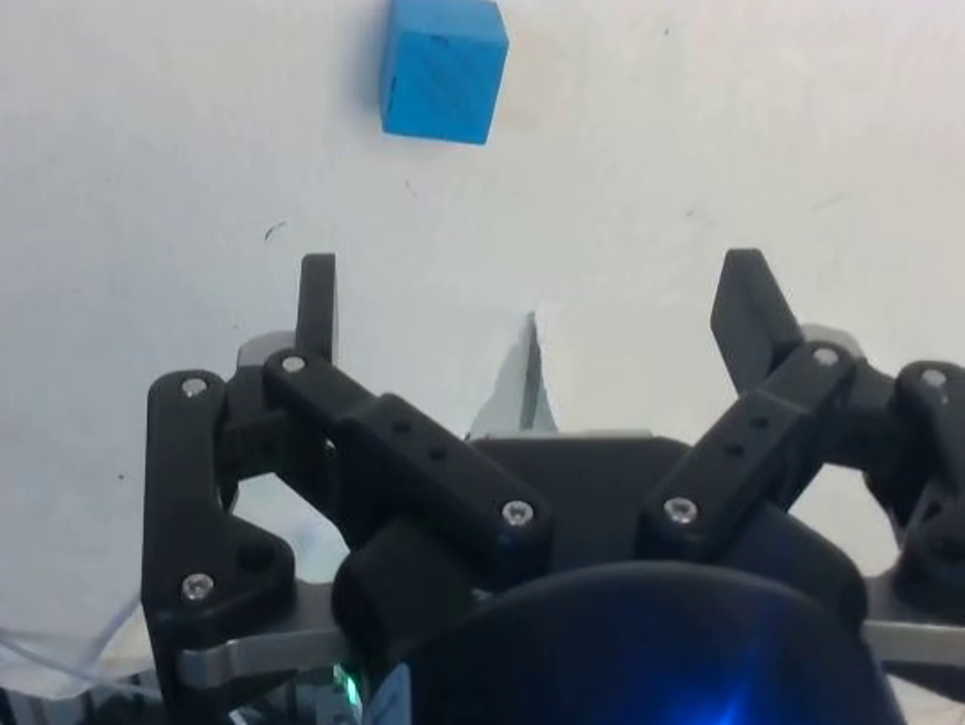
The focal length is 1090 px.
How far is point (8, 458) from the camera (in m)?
0.70
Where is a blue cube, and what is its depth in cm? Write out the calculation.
Pixel: (445, 56)
Opposite edges: (385, 58), (500, 75)
Size in pixels = sqrt((500 - 385)^2 + (75 - 58)^2) = 116 px
Physical size: about 5.3 cm
Depth = focal length * physical size / size in pixels = 1090 * 5.3 / 116 = 49.8 cm
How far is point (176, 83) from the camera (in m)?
0.54
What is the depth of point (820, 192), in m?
0.59
